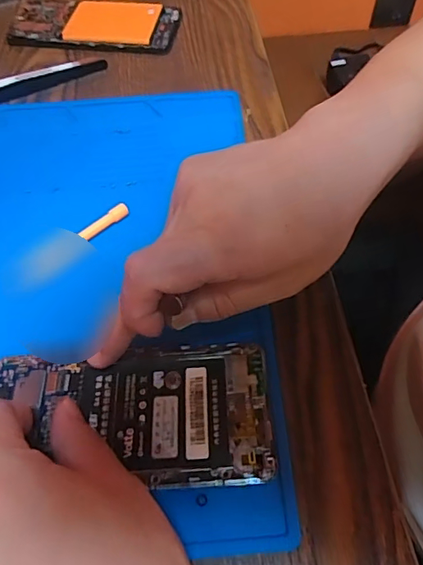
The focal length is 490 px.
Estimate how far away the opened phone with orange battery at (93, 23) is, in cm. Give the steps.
Opposite edges: (13, 20), (179, 29)
Physical size ≈ 15.1 cm
Size in the image = √((179 - 13)² + (29 - 20)²) = 166 px
Depth = focal length × physical size / size in the image = 490 × 15.1 / 166 = 44.6 cm
